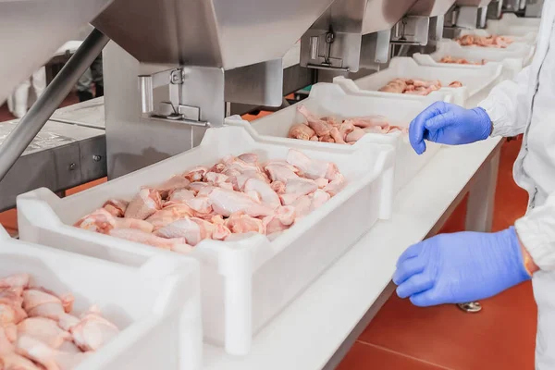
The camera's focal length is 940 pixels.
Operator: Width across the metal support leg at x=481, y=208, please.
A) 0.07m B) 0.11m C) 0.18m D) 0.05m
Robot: A
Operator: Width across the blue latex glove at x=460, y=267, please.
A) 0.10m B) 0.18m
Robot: A
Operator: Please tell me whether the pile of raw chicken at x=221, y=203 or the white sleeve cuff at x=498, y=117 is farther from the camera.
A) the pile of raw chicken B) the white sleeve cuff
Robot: B
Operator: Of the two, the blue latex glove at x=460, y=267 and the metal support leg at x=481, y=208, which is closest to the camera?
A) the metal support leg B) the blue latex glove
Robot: B
